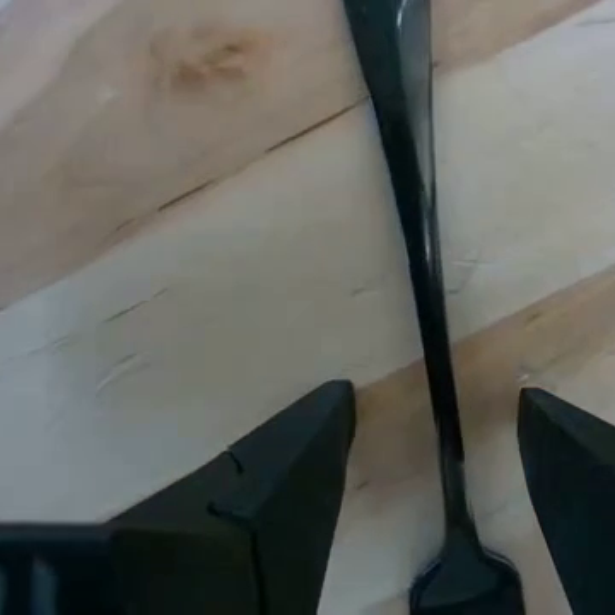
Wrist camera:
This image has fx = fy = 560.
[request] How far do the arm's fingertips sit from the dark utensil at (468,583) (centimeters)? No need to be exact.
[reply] 3
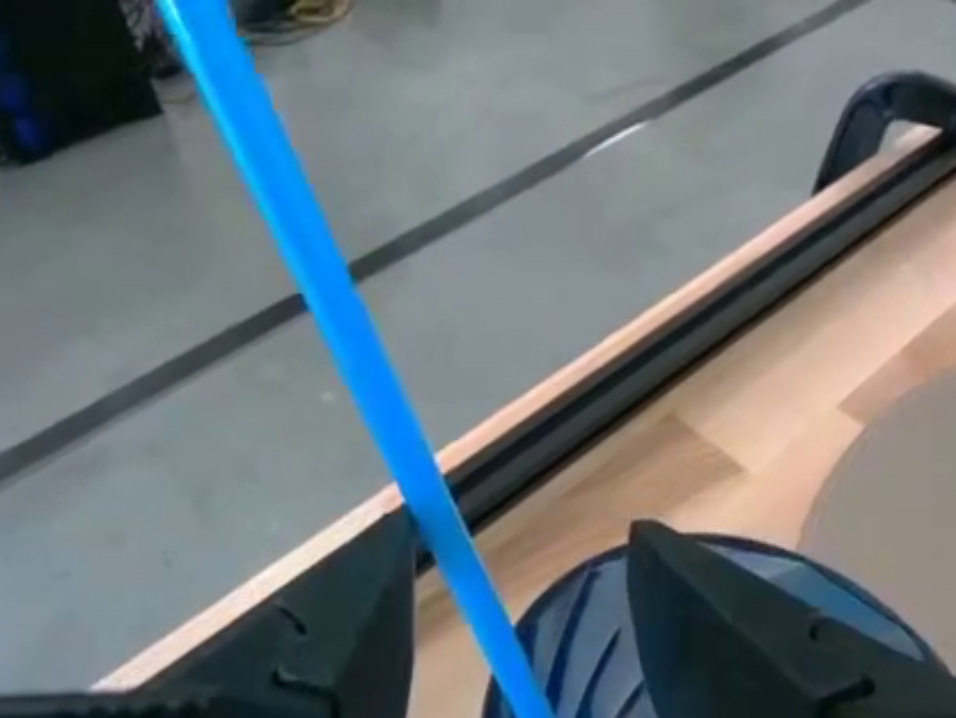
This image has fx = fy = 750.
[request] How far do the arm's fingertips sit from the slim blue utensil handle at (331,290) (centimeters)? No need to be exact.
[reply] 5
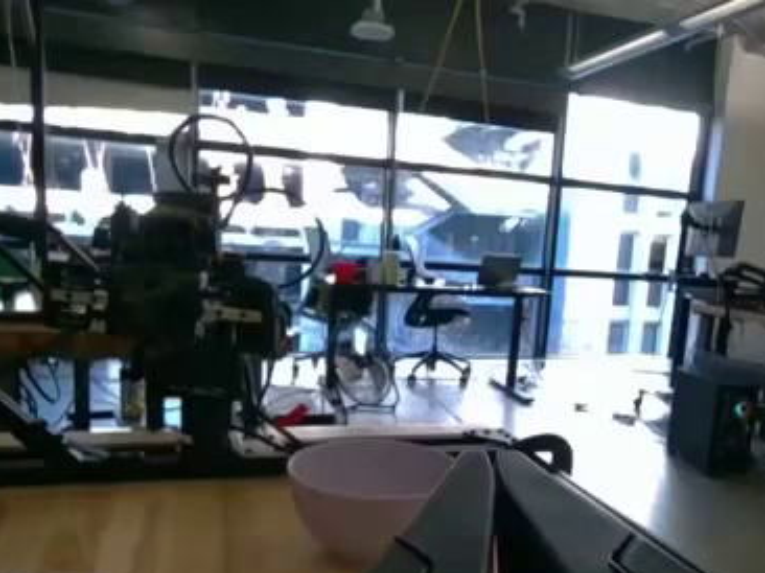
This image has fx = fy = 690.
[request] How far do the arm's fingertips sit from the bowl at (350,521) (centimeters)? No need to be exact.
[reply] 44
